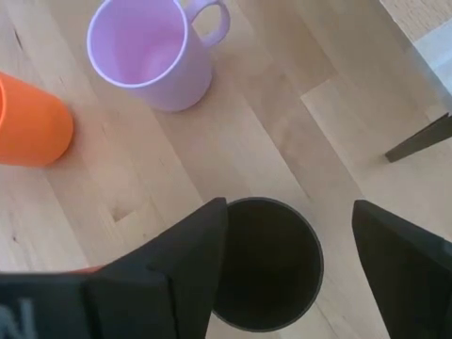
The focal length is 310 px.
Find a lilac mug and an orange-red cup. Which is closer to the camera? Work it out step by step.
Lilac mug: pixel (146, 53), depth ≈ 31.2 cm
Orange-red cup: pixel (9, 112), depth ≈ 25.3 cm
Comparison: 25.3 < 31.2
Closer: orange-red cup
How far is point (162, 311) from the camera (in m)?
0.053
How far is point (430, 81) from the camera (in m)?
0.168
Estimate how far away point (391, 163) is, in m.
0.294
